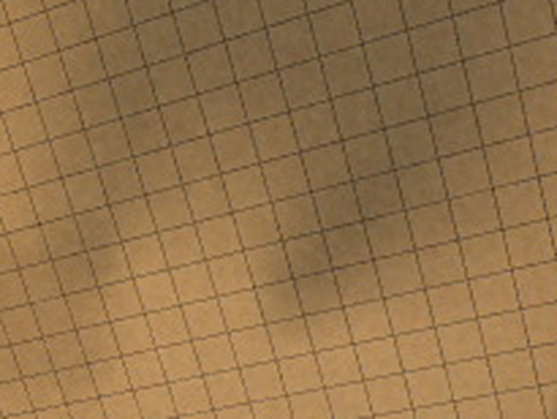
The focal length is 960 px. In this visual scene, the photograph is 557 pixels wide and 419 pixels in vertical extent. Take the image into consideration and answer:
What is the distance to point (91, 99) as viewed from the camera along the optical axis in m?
0.202

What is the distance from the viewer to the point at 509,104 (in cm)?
19.4

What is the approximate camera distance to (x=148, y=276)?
0.687ft

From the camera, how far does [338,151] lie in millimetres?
199
